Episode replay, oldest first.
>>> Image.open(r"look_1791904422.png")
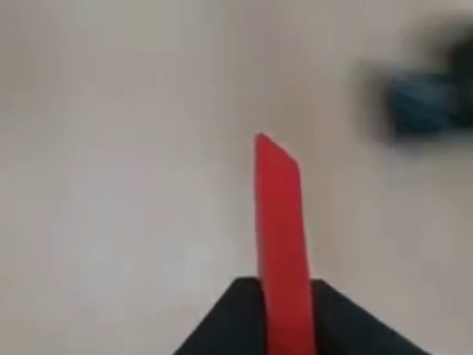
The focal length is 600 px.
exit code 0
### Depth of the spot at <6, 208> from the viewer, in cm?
The range from the camera to the spot at <6, 208> is 22.8 cm.

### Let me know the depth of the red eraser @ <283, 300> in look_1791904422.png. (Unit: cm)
The red eraser @ <283, 300> in look_1791904422.png sits 9.0 cm from the camera.

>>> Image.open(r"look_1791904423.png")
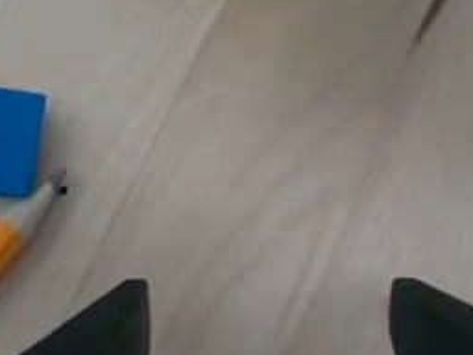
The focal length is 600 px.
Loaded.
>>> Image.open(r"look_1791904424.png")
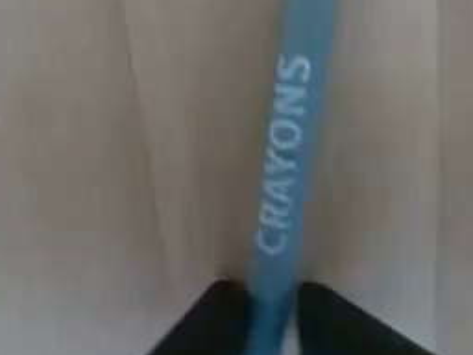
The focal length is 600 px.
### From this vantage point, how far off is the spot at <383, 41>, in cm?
The camera is separated from the spot at <383, 41> by 9.4 cm.

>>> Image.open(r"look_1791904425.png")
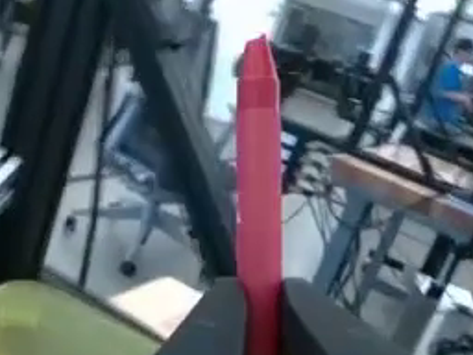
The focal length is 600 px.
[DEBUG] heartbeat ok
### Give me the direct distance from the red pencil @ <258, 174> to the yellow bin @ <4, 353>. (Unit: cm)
Straight-line distance, the red pencil @ <258, 174> to the yellow bin @ <4, 353>: 24.4 cm.

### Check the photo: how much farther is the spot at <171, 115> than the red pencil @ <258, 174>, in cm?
The depth gap between the red pencil @ <258, 174> and the farther spot at <171, 115> is 19.3 cm.

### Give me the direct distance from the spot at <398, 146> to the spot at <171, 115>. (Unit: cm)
The 3D distance between the spot at <398, 146> and the spot at <171, 115> comes to 177.0 cm.

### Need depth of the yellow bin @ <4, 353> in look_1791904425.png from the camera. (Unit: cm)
The yellow bin @ <4, 353> in look_1791904425.png sits 29.9 cm from the camera.

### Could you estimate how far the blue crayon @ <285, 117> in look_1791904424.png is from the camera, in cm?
The z-distance from the camera to the blue crayon @ <285, 117> in look_1791904424.png is 9.3 cm.

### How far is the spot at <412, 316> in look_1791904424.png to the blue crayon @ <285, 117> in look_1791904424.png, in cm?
The distance separating the spot at <412, 316> in look_1791904424.png and the blue crayon @ <285, 117> in look_1791904424.png is roughly 4.6 cm.

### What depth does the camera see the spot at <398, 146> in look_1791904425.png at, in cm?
Relative to the camera, the spot at <398, 146> in look_1791904425.png sits at a depth of 198.0 cm.

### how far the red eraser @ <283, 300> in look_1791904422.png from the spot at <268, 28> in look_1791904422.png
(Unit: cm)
In the real scene, the red eraser @ <283, 300> in look_1791904422.png and the spot at <268, 28> in look_1791904422.png are separated by 21.0 cm, point to point.

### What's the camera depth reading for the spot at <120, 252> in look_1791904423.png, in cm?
The estimated depth of the spot at <120, 252> in look_1791904423.png from the camera is 11.9 cm.

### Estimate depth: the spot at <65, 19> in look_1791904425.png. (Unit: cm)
By my estimate, the spot at <65, 19> in look_1791904425.png is 33.2 cm from the camera.

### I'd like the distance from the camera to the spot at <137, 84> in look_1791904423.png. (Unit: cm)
The depth of the spot at <137, 84> in look_1791904423.png is 12.6 cm.

